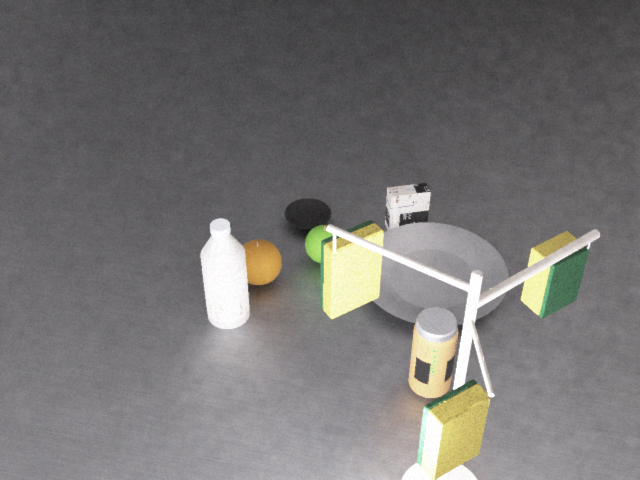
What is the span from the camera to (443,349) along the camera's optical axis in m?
1.253

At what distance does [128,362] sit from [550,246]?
0.690 metres

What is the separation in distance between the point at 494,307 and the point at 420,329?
241 mm

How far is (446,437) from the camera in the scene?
0.895 metres

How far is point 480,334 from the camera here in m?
1.427

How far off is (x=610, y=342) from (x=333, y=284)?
59.8 centimetres

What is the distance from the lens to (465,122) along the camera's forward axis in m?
1.871

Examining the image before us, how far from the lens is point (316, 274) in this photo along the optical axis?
1530mm

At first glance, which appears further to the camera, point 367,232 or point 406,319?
point 406,319

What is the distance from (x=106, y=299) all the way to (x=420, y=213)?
0.567 meters

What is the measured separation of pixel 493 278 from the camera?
1503mm

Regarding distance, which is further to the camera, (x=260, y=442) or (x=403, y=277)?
(x=403, y=277)

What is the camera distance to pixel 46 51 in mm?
2089

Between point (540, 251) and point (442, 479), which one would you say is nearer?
point (540, 251)

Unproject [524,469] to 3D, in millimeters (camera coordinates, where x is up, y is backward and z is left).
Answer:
(-320, -1240, -285)

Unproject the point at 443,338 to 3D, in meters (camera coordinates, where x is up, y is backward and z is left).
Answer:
(-0.138, -1.241, -0.172)

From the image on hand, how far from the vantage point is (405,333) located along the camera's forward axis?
1.429 meters
